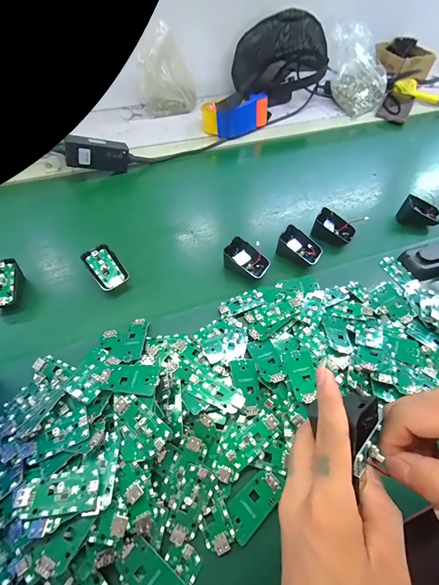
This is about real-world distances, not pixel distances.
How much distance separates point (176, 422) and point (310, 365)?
163 millimetres

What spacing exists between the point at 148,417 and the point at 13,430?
0.436 feet

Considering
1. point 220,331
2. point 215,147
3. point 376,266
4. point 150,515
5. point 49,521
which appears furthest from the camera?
point 215,147

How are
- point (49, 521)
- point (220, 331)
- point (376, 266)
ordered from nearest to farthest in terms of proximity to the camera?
point (49, 521), point (220, 331), point (376, 266)

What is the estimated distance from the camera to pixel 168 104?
74.6 centimetres

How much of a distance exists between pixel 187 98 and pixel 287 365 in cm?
75.4

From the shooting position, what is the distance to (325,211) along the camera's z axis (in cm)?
48.9

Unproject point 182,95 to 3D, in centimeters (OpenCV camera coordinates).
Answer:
(-9.6, -51.6, 74.9)

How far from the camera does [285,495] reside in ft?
0.588

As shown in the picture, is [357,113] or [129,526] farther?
[357,113]

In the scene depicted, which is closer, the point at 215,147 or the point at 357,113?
the point at 215,147

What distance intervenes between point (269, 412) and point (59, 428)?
21.4 cm

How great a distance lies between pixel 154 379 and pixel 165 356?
1.97 inches

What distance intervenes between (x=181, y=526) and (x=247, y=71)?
3.322 ft

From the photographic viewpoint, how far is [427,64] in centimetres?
87.2

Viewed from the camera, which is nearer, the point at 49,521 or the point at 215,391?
the point at 49,521

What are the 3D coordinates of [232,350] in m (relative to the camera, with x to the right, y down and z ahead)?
(0.015, 0.072, 0.354)

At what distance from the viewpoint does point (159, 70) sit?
68.3 cm

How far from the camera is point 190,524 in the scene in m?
0.269

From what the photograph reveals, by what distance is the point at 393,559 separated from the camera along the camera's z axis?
152 millimetres

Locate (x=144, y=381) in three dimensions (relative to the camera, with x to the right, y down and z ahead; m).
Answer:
(-0.080, 0.094, 0.303)

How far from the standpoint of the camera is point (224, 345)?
1.172 ft

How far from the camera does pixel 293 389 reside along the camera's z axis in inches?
12.70
